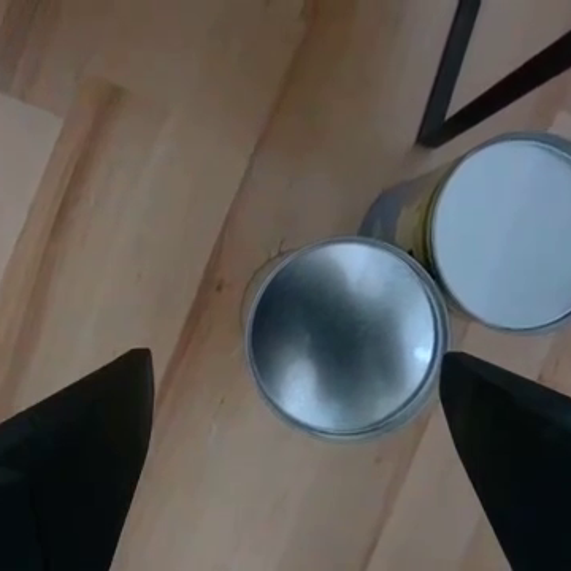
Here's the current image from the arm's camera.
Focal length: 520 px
Prompt: Looking at the image, how far left or right of the fingertips is the silvery-topped can at (346, 335)? A rough figure will do.
Response: 2 centimeters right.

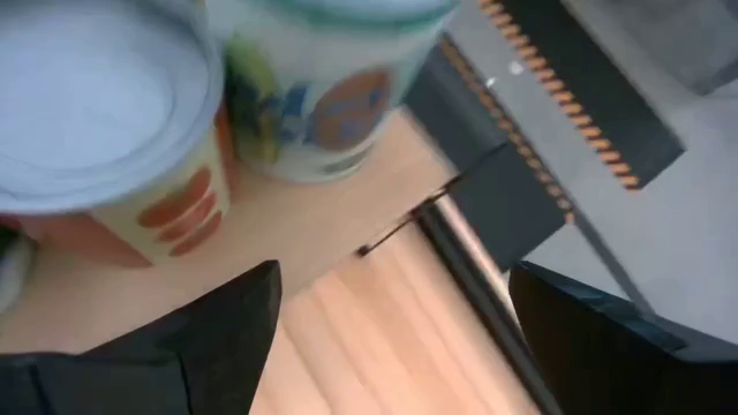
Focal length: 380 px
Prompt: Looking at the image, how far left or right of the fingertips is the cans at (104, 115)? A rough figure will do.
Response: 7 centimeters left.

